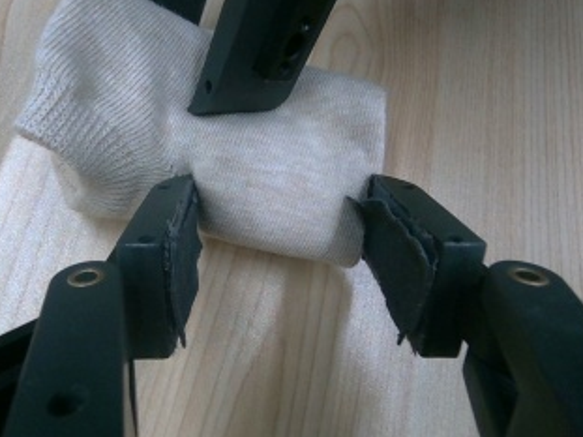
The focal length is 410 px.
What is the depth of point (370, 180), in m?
0.095
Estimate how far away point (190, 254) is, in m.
0.084
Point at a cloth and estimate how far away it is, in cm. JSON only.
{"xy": [278, 162], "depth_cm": 9.1}
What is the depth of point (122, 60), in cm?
8.4
